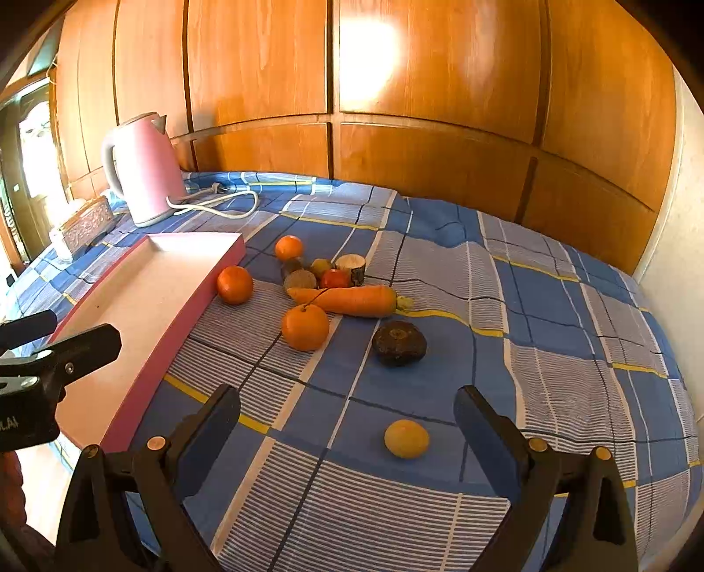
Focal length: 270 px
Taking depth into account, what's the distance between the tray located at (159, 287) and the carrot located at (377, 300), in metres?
0.265 metres
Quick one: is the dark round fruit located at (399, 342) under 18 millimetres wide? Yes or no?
no
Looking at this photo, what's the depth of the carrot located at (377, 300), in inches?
9.6 inches
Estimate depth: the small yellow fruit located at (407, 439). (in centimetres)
15.2 centimetres
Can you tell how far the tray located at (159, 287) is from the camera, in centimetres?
28.1 centimetres
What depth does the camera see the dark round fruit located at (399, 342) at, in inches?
8.3 inches
